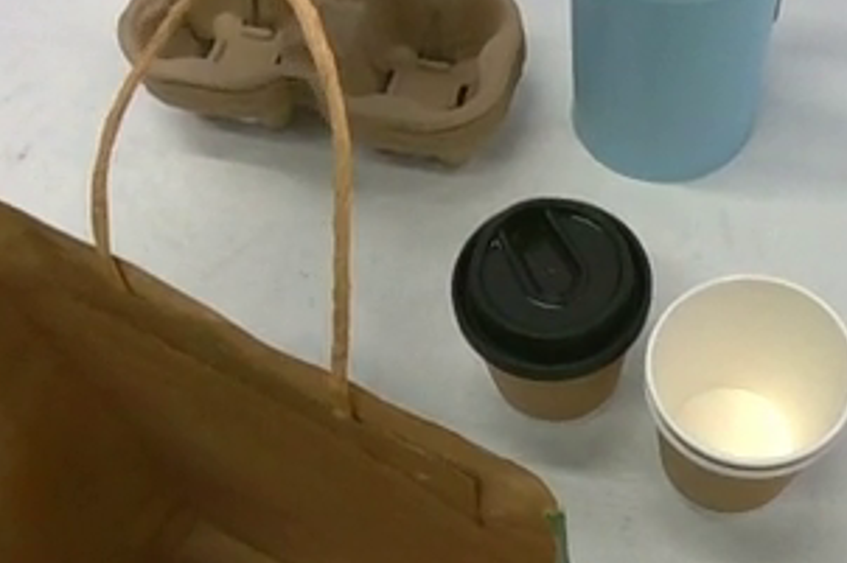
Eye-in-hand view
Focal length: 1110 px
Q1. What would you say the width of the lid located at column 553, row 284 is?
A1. approximately 8.7 cm

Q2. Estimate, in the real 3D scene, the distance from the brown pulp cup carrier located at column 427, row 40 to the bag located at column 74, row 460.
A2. approximately 32.0 cm

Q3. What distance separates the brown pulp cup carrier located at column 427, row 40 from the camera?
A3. approximately 61.9 cm

